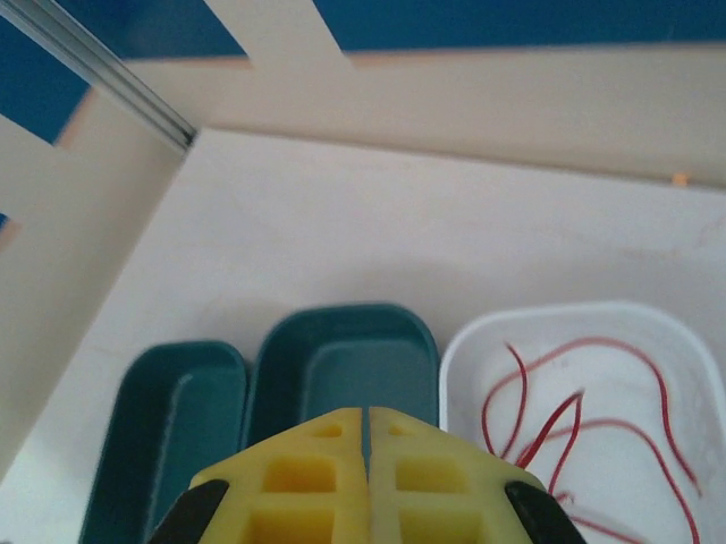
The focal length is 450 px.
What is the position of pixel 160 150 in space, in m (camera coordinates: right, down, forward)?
(-0.320, -0.195, 0.708)

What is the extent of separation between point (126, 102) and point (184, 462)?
50.4 centimetres

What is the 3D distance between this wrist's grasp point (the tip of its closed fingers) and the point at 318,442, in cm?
2.1

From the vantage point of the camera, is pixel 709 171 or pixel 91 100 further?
pixel 91 100

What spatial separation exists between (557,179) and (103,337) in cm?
58.2

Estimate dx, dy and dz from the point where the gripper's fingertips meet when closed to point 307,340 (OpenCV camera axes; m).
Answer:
(-0.051, 0.030, 0.323)

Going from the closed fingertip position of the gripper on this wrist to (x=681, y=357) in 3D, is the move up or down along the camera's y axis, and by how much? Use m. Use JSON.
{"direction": "down", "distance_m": 0.021}

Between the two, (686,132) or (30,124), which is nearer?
(686,132)

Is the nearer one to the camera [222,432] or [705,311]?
[705,311]

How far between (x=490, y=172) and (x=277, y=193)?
10.19 inches

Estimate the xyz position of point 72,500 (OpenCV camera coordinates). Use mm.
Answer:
(-332, 263, 507)

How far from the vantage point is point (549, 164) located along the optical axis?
422mm

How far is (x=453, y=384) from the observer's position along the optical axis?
0.327 metres

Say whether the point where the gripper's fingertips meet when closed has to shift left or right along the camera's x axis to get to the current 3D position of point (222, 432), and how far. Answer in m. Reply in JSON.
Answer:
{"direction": "left", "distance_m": 0.141}

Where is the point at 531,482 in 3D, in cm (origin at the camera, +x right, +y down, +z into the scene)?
(2.5, 3.0, 6.4)

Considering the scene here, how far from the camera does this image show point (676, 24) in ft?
0.839

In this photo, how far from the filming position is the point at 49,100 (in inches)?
22.44

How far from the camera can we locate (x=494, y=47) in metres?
0.324

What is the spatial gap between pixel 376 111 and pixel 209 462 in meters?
0.396

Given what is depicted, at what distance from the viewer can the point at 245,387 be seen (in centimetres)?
38.6

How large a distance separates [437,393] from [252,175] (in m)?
0.398

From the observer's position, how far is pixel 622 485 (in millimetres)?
298

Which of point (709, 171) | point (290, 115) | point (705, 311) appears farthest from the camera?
point (290, 115)

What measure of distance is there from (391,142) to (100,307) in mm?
461

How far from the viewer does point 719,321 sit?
0.313 metres

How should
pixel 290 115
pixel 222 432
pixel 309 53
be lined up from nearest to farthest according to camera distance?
pixel 309 53 < pixel 222 432 < pixel 290 115

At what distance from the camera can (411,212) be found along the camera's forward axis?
1.503 ft
